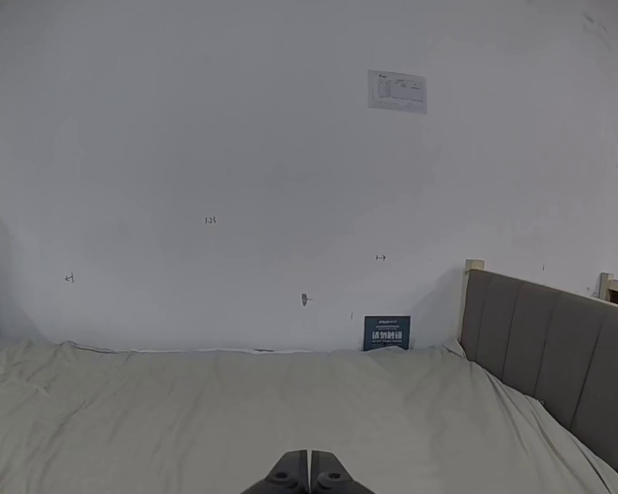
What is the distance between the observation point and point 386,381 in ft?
2.736

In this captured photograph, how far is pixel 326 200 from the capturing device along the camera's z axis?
1169 mm

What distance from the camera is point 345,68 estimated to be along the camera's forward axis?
1156 mm

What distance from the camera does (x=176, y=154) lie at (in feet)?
3.773

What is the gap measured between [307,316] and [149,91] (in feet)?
3.537

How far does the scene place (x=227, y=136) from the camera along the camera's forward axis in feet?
3.784

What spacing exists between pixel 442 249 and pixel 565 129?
2.911 ft

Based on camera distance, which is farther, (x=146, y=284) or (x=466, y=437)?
(x=146, y=284)

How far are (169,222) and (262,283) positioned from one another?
41.2 centimetres

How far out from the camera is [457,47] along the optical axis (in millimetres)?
1162

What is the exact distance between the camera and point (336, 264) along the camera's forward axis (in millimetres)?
1175

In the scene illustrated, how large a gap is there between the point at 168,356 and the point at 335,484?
1.110 m

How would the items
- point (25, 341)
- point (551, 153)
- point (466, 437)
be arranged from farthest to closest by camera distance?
point (551, 153), point (25, 341), point (466, 437)

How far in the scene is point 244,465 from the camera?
0.478 m

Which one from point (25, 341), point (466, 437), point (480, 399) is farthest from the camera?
point (25, 341)

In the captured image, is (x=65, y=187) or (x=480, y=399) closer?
(x=480, y=399)

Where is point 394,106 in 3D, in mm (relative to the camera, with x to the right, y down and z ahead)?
(312, -539, 1166)

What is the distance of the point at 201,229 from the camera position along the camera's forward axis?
3.805ft

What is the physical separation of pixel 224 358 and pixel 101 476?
641 millimetres

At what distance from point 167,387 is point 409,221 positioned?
967mm

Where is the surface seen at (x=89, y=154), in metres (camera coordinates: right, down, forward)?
(-0.877, -0.413, 1.138)

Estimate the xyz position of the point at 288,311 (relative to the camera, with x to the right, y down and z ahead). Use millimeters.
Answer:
(-73, 231, 1174)

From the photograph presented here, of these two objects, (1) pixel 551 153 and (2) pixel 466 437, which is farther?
(1) pixel 551 153
